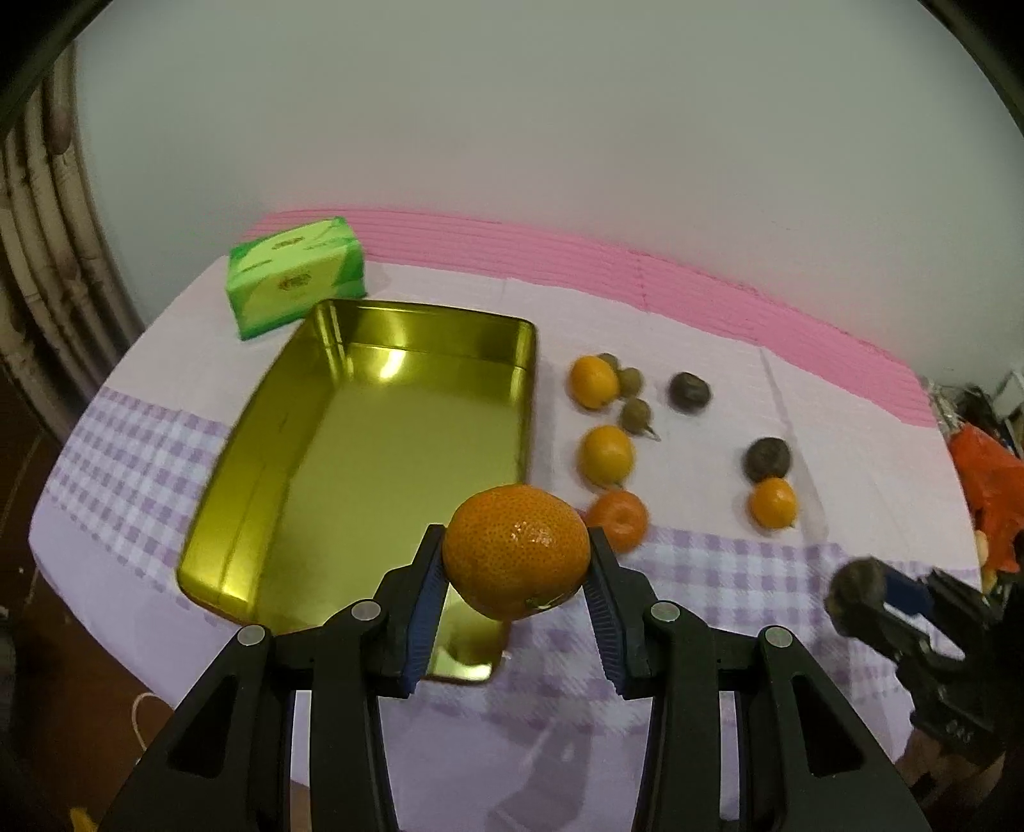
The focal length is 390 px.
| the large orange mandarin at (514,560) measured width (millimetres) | 39 |
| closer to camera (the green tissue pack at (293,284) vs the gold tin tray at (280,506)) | gold tin tray |
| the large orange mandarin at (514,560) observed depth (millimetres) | 92 |
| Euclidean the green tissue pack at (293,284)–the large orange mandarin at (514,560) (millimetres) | 316 |
